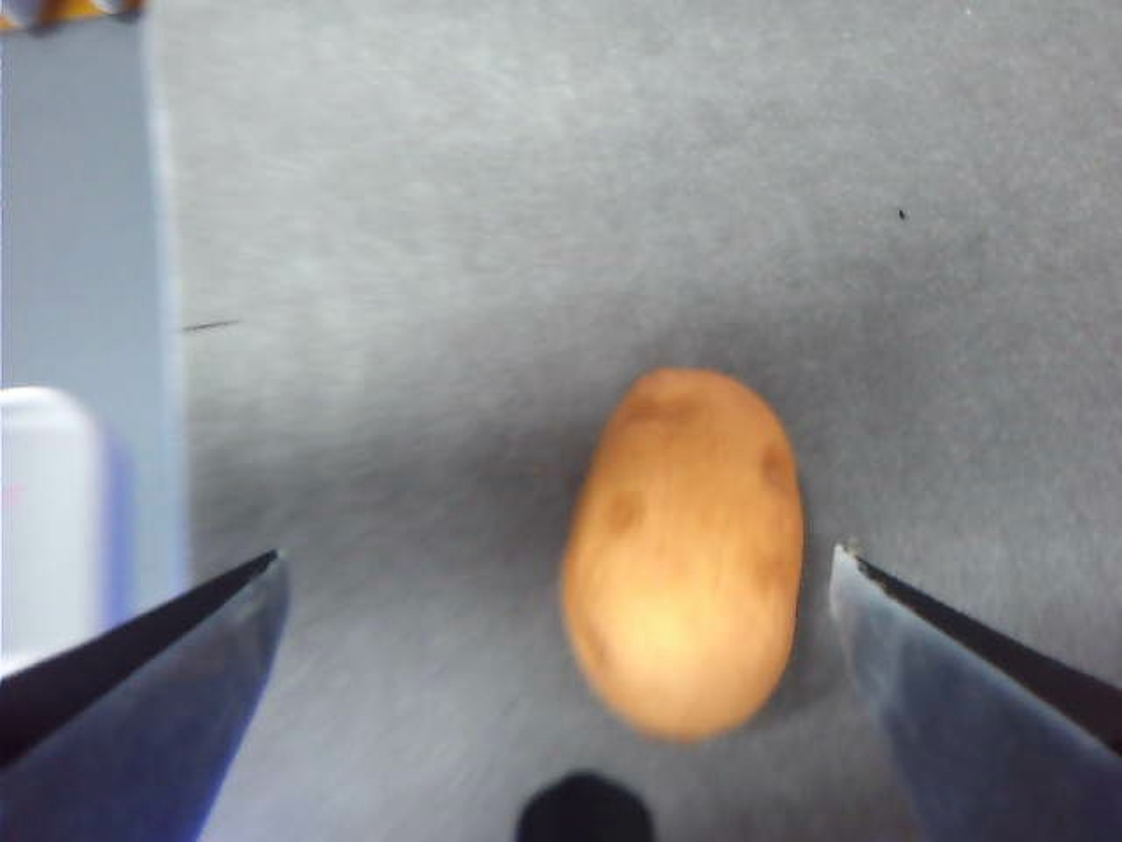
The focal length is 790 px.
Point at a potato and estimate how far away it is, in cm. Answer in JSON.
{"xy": [684, 556], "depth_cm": 18.5}
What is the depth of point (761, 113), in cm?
29.6
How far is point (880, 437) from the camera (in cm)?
25.4
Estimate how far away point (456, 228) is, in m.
0.28
